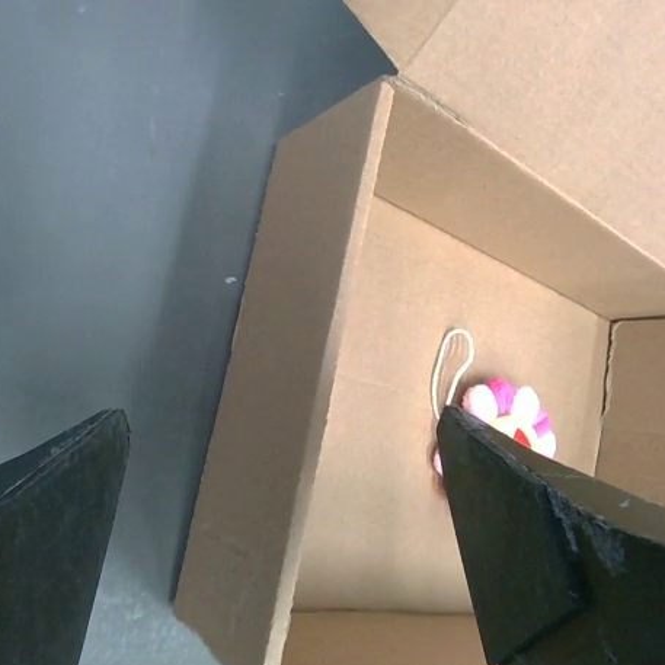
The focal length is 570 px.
Query: Scanning the camera image from right to left, does the pink flower plush show up later than the gripper? Answer in JSON.
Result: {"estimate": "no"}
Query: Is it false that the pink flower plush sits left of the photo's centre? Answer in JSON.
Result: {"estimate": "yes"}
